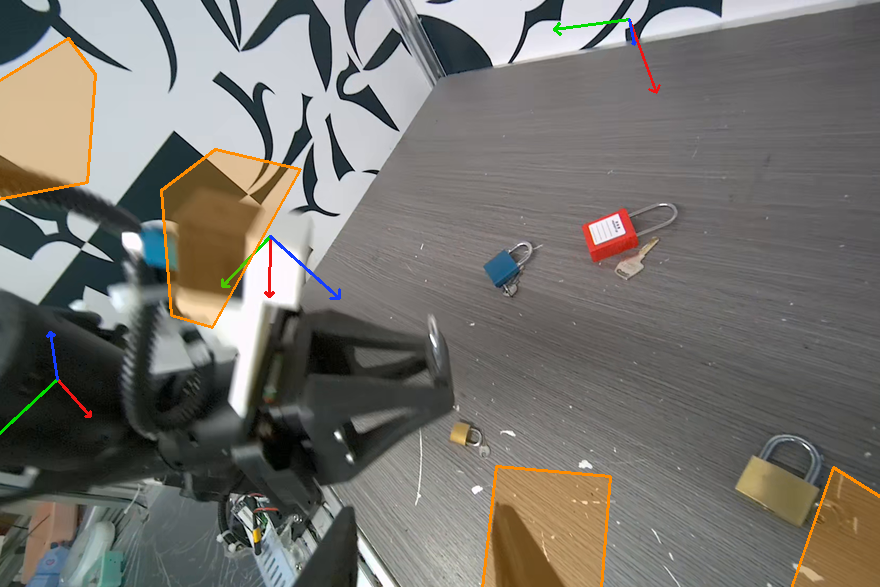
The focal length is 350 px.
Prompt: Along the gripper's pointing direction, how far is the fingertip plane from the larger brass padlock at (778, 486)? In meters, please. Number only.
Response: 0.102

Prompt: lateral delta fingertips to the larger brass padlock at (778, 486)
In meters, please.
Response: right 0.239

